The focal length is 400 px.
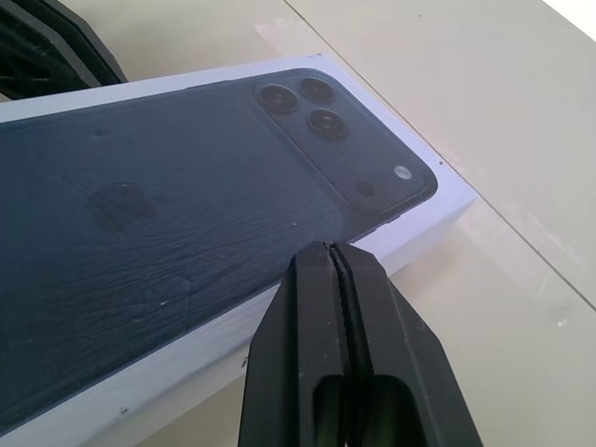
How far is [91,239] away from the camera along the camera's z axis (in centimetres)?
9.4

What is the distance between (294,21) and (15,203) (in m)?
0.267

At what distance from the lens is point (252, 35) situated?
10.86 inches

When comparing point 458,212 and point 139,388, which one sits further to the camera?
point 458,212

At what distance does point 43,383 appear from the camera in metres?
0.073

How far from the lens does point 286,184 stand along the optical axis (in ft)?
0.397

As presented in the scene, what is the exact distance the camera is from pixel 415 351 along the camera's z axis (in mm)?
63

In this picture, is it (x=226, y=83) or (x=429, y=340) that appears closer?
(x=429, y=340)

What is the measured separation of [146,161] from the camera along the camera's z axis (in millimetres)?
112

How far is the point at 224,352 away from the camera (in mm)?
86

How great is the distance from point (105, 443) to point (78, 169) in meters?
0.068

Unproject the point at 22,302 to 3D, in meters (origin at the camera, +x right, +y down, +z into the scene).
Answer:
(-0.057, 0.017, 0.081)

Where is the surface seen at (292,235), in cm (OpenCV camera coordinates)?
(-0.1, 0.3, 11.1)

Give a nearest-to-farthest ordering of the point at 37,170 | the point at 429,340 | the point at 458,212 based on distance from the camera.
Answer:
the point at 429,340
the point at 37,170
the point at 458,212

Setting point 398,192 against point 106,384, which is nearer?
point 106,384

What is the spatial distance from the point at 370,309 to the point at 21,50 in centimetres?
13.8

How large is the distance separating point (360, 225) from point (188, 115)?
6.6 centimetres

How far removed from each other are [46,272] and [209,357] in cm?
4.1

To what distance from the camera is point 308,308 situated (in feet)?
0.221

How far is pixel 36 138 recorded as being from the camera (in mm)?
106

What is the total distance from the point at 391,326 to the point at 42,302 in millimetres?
71

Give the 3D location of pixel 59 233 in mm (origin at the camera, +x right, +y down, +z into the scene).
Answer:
(-56, 2, 92)

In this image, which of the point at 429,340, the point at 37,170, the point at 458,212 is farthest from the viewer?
the point at 458,212
